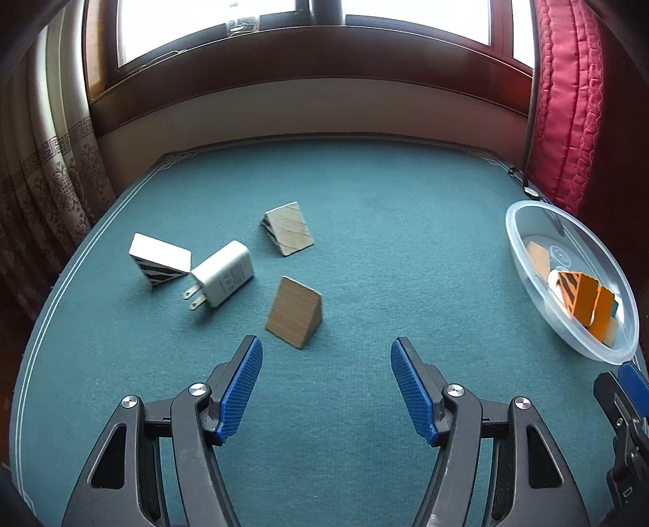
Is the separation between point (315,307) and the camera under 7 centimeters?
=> No
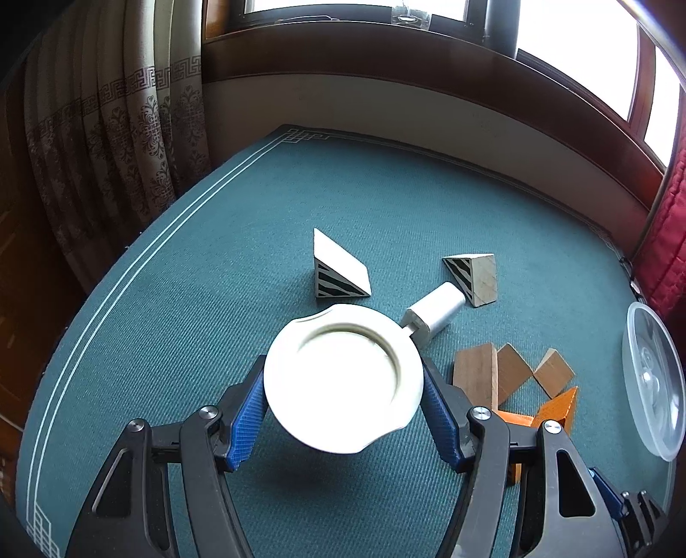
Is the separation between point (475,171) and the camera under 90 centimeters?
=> Yes
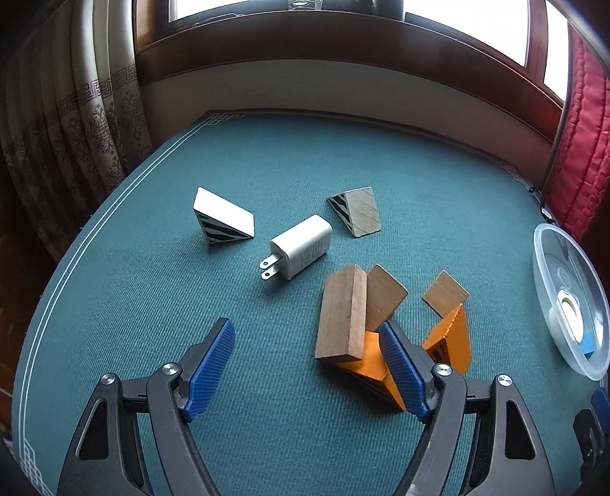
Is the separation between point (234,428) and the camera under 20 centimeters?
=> Yes
